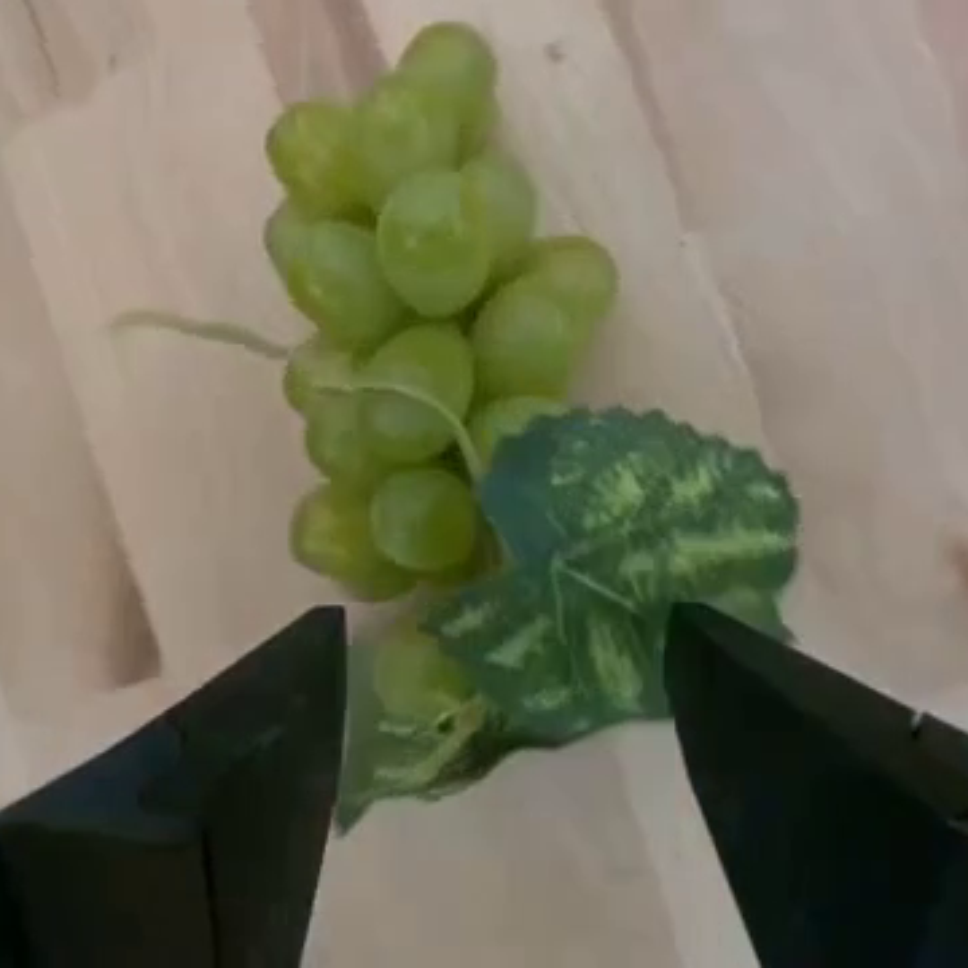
How far away does the green fruit near (x=431, y=227) sit from the point where this was shot, in inches? Round it. Spell it out.
Five inches.
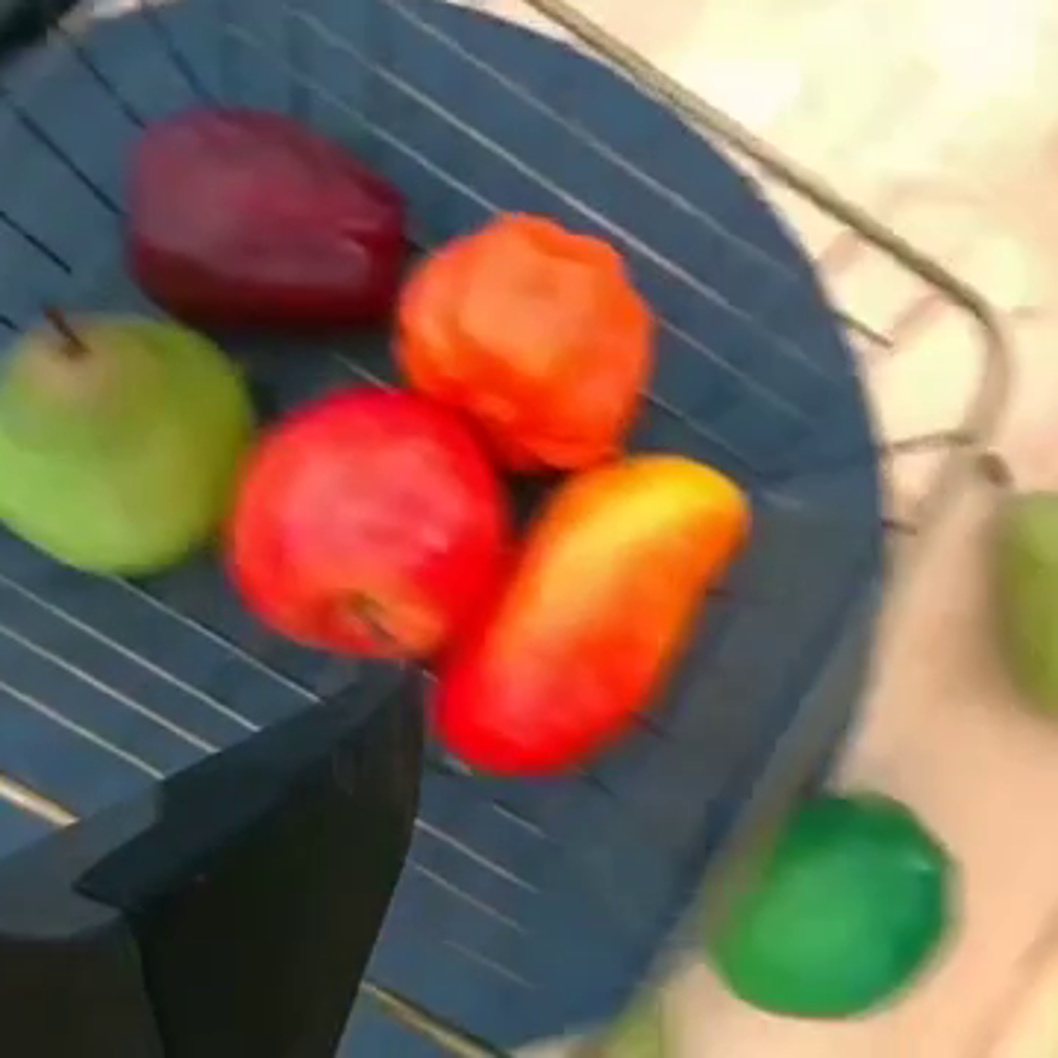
How far away does the red apple near (x=368, y=530) sit from the point where this was shot, in inches? Round it. Spell it out.
Ten inches.
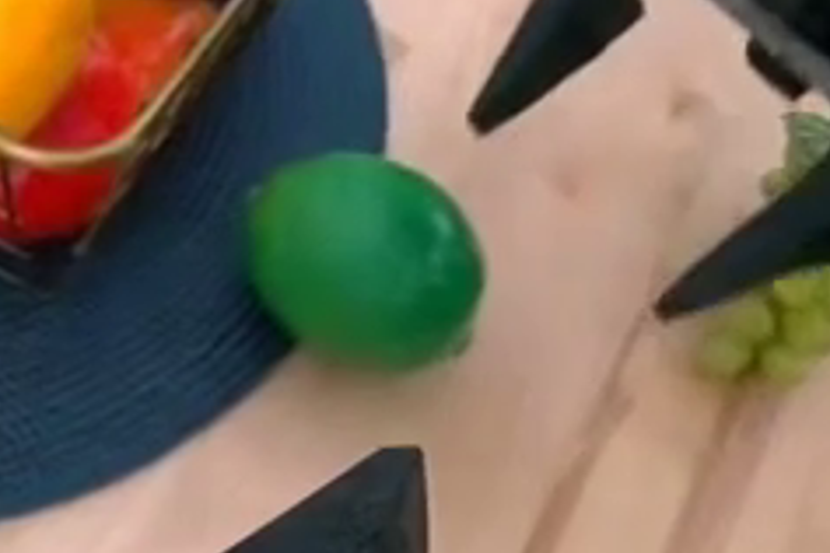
How far away does the green lime near (x=365, y=271) sit from the point where this was shot, in inches? Round it. Spell it out.
Fourteen inches.
